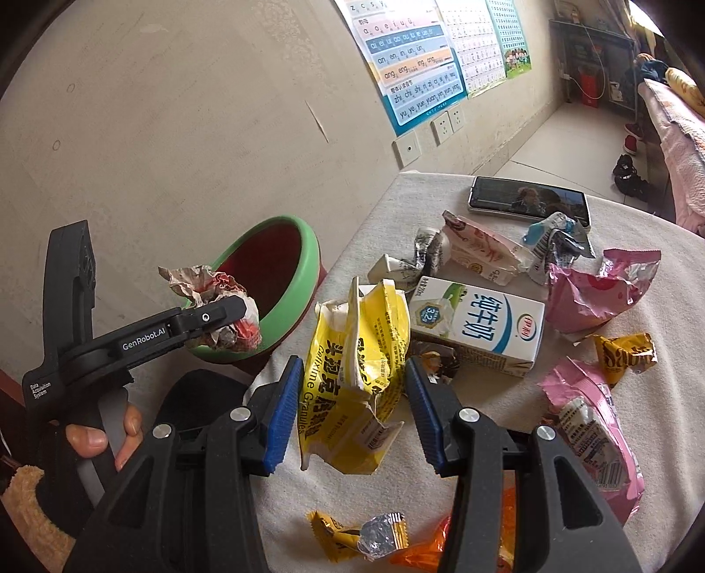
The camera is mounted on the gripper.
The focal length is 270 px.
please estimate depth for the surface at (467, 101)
Approx. 70.8cm.
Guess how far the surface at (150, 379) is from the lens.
Approx. 54.0cm.
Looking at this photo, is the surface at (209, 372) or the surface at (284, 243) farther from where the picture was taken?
The surface at (284, 243).
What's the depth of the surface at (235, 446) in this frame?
Approx. 6.1cm.
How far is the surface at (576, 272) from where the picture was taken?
Approx. 17.0cm.
